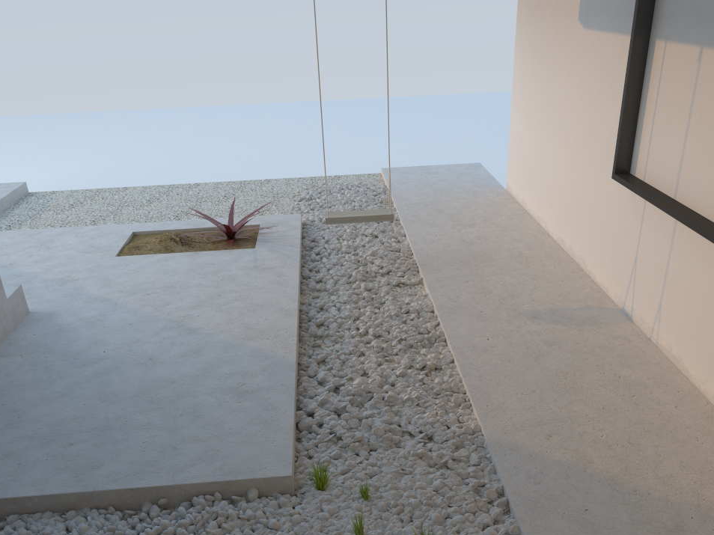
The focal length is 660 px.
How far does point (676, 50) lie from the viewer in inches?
125

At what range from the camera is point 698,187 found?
3.01 metres

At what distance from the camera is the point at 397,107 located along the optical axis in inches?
589

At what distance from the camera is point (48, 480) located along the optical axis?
2.58 m

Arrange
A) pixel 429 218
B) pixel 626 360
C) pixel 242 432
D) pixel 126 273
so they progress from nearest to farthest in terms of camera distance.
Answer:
1. pixel 242 432
2. pixel 626 360
3. pixel 126 273
4. pixel 429 218

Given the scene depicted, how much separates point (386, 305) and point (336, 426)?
133 cm

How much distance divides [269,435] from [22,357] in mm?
1616

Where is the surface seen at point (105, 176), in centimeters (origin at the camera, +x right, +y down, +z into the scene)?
(-380, -136, 1021)

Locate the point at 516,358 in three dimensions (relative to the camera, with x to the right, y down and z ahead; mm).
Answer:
(836, 473, 3417)

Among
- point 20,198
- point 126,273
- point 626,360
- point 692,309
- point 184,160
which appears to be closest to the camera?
point 692,309

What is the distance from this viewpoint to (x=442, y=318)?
3.87 metres

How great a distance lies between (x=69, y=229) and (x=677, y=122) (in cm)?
454

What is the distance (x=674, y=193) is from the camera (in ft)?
10.6

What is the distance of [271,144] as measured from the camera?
11922 mm

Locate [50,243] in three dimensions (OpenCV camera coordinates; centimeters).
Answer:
(-238, -18, 521)

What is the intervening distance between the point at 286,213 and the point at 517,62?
237cm

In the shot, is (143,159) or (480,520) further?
(143,159)

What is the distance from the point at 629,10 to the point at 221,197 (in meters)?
4.12

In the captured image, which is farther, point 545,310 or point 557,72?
point 557,72

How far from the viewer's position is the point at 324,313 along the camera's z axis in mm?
4114

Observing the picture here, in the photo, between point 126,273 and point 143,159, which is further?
point 143,159

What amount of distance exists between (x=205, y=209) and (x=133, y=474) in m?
3.93

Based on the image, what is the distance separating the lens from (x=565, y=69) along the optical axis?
465cm
